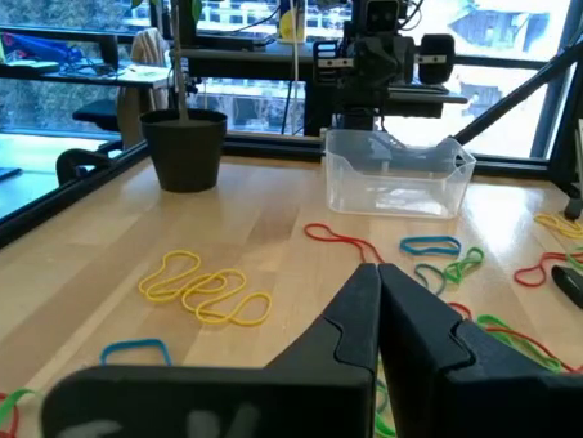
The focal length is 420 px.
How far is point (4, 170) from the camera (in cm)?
296.2
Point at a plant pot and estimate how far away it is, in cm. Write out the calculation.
Location: (184, 142)
Edges: (149, 150), (220, 150)
Size in pixels = 220 - 149 = 71 px
True size ≈ 9.3 cm
Depth = focal length * true size / size in pixels = 420 * 9.3 / 71 = 55.0 cm
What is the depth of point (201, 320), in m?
0.35
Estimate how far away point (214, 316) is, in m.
0.35
